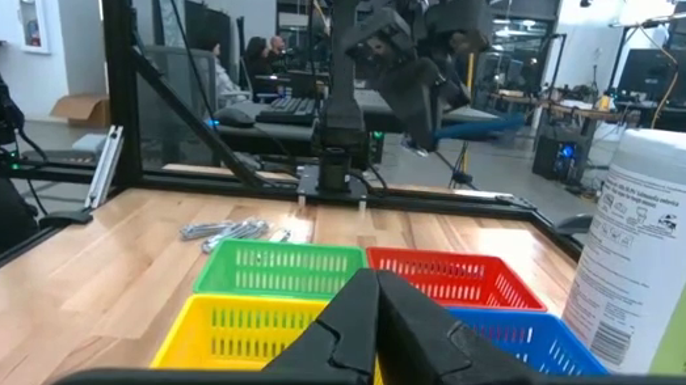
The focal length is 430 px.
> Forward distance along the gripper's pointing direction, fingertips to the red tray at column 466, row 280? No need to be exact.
about 13 inches
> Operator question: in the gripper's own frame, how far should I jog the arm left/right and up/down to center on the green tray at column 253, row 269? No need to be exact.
4 inches to the left, then 6 inches down
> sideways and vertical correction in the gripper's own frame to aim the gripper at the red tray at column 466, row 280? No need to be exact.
5 inches to the right, then 7 inches down
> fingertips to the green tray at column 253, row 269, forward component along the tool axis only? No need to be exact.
about 12 inches
